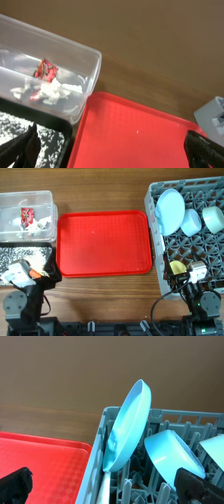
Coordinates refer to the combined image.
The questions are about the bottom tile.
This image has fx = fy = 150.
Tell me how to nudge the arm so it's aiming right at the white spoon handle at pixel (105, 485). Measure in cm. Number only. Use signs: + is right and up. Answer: [0.4, -14.0]
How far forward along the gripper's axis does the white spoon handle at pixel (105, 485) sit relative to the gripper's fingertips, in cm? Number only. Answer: 11.7
